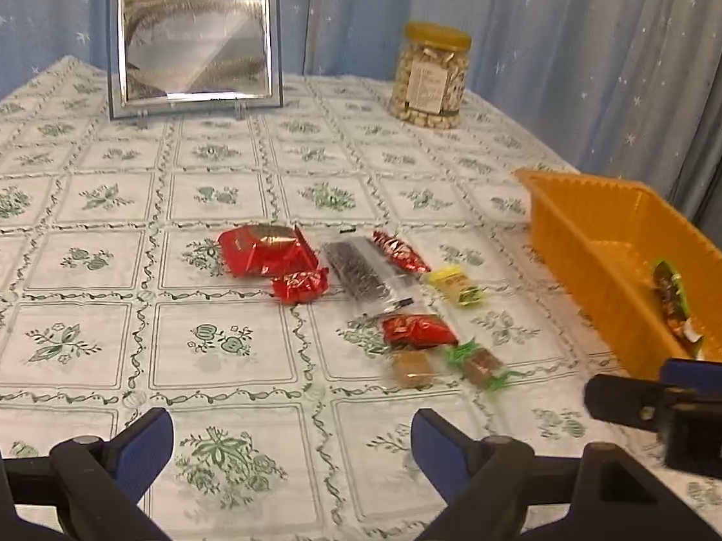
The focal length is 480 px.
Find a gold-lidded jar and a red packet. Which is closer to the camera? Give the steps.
Gold-lidded jar: at (432, 67), depth ~ 57.0 cm
Red packet: at (271, 250), depth ~ 33.4 cm
Compare the depths: 33.4 < 57.0
Answer: red packet
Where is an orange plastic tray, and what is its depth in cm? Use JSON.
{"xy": [601, 233], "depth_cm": 44.0}
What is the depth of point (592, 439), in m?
0.256
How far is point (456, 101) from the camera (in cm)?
60.4
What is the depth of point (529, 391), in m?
0.285
